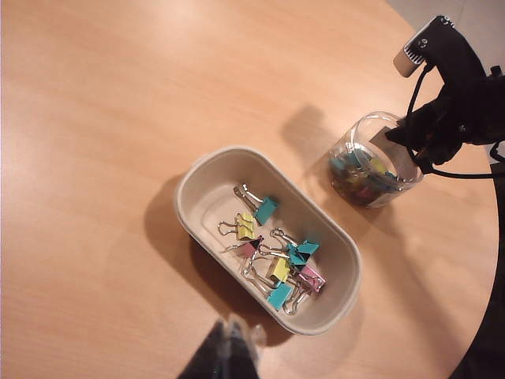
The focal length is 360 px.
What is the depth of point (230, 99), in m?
0.449
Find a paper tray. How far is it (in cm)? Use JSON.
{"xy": [206, 199], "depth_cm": 37.0}
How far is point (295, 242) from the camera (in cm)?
38.1
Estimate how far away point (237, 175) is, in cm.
38.2
